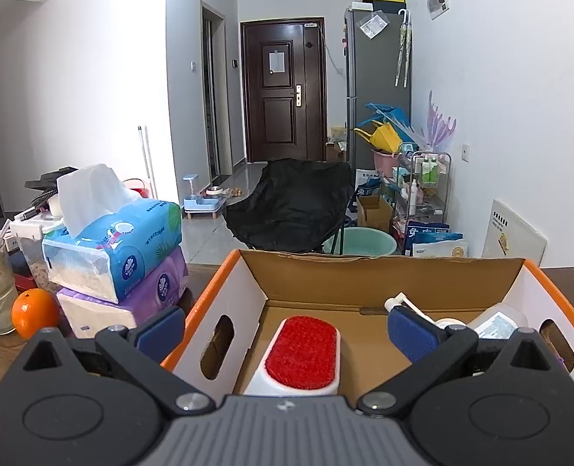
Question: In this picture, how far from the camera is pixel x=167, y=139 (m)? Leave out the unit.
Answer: 2.39

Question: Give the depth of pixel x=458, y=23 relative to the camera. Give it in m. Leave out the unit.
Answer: 1.30

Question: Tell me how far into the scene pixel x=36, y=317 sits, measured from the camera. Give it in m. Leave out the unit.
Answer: 0.26

